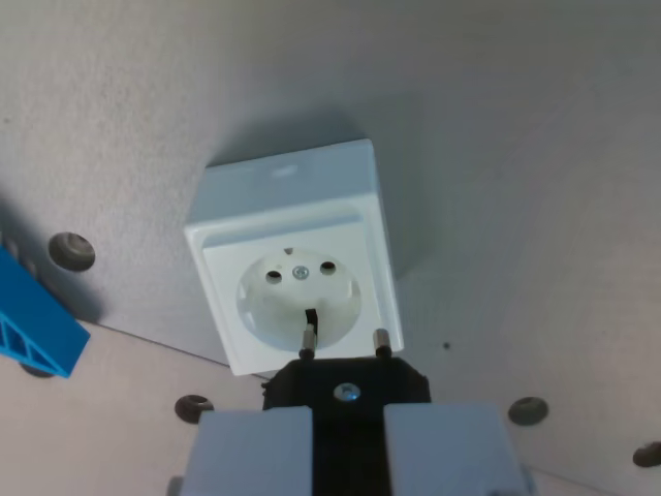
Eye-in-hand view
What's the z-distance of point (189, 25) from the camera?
205 mm
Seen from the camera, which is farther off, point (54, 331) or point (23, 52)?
Point (54, 331)
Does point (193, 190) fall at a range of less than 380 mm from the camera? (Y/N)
Y
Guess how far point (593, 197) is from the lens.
235 mm
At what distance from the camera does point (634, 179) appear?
232 mm
